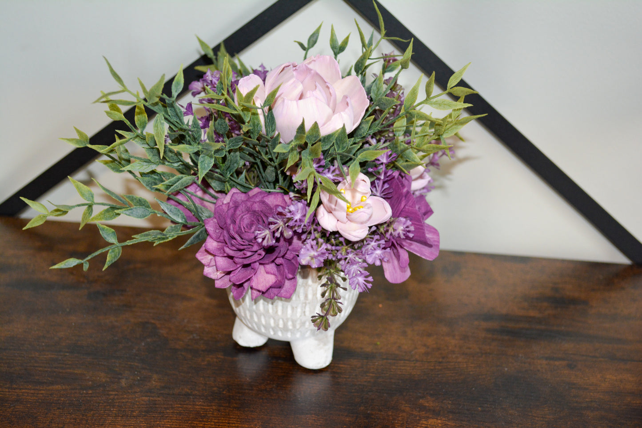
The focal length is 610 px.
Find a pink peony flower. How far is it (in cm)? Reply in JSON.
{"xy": [311, 96], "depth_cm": 43.7}
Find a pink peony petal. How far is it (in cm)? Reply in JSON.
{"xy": [353, 96], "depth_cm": 46.1}
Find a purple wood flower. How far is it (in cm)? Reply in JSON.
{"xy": [420, 229], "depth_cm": 47.3}
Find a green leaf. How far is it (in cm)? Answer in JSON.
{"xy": [160, 133], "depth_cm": 43.9}
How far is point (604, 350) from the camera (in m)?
0.625
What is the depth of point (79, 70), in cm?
70.7
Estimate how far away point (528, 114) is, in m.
0.710
